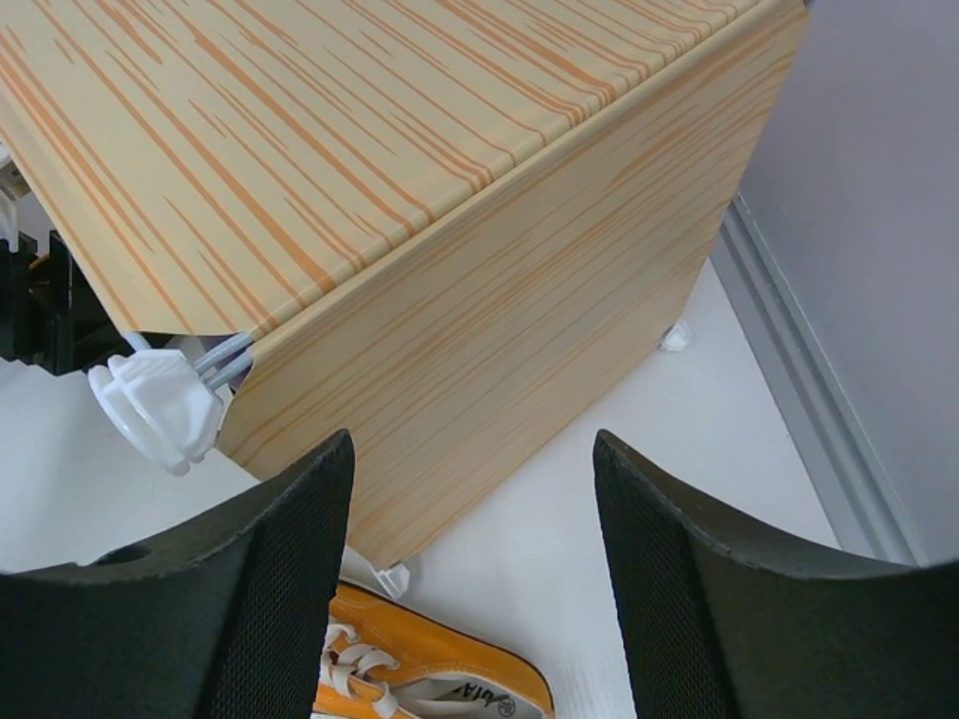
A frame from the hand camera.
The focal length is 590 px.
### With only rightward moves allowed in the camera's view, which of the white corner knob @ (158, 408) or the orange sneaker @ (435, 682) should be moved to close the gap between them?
the white corner knob

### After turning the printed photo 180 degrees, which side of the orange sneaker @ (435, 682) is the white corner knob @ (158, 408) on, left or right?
right

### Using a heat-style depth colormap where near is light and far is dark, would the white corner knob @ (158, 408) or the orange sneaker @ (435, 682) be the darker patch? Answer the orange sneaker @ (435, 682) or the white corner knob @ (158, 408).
the orange sneaker

